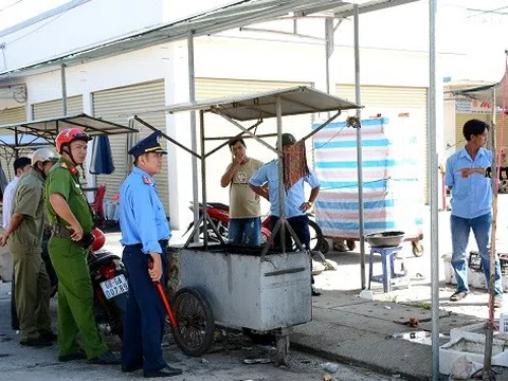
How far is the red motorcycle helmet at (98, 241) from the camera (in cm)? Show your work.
Edges: (97, 227), (94, 251)
Physical size: about 24.5 cm
Size in the image = sqrt((97 - 94)^2 + (251 - 227)^2) = 24 px
Focal length: about 750 px
Distance from the camera = focal length * physical size / size in the image = 750 * 24.5 / 24 = 765.6 cm
